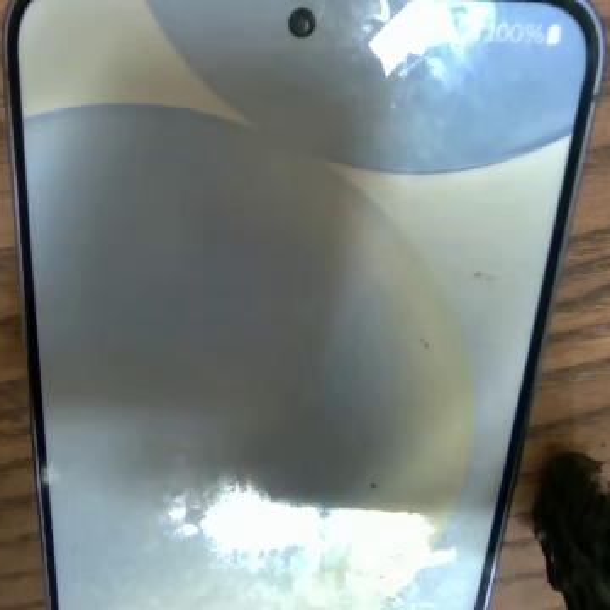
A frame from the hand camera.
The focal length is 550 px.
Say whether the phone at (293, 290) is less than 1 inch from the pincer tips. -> no
